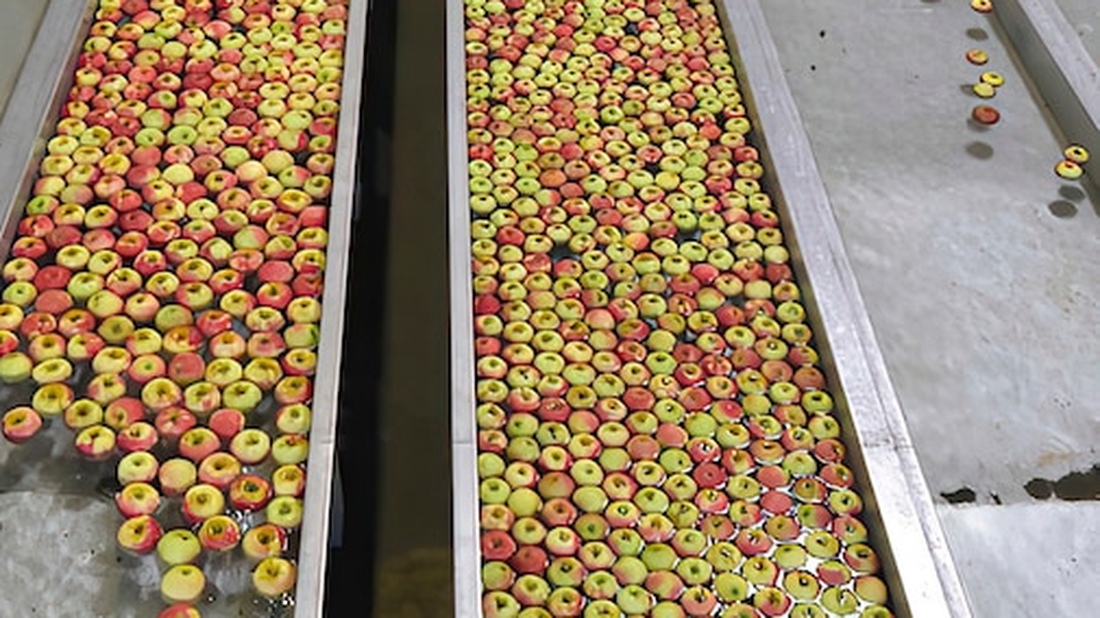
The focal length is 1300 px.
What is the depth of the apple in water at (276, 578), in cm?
240.6
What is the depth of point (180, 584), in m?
2.40
